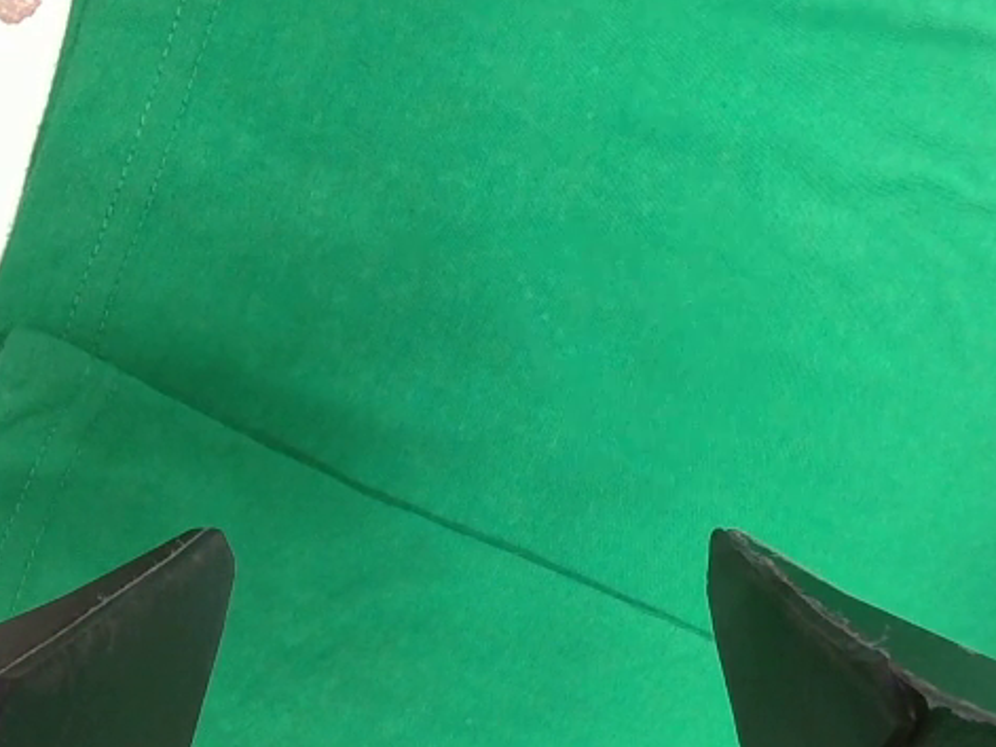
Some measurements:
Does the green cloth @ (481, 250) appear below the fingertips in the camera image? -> No
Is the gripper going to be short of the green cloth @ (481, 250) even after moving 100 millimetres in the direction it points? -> No
